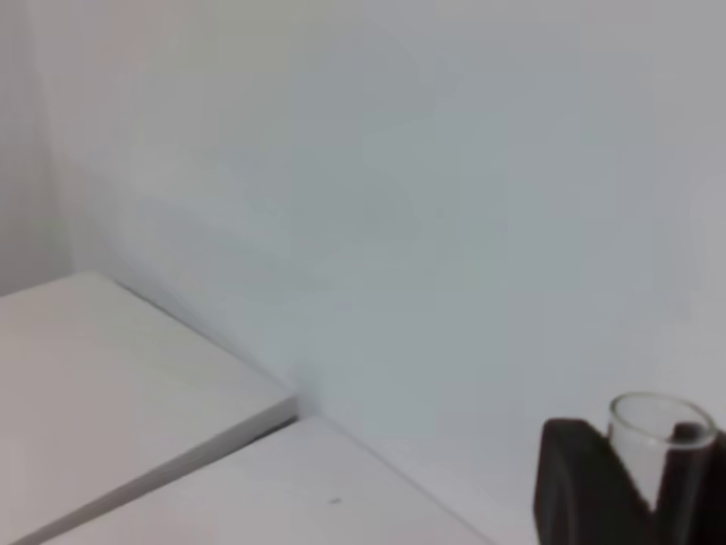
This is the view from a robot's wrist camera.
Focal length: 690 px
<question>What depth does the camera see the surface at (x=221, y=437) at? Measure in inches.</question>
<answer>About 30.1in.</answer>
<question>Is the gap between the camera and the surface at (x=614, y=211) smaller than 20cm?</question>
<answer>Nope.</answer>
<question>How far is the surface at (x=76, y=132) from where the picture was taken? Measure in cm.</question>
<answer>About 106.1cm.</answer>
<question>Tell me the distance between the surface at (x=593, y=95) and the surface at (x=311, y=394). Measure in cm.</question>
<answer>About 48.7cm.</answer>
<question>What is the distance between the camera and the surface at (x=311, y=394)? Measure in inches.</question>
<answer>About 31.5in.</answer>
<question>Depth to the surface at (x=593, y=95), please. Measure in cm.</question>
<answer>About 42.0cm.</answer>
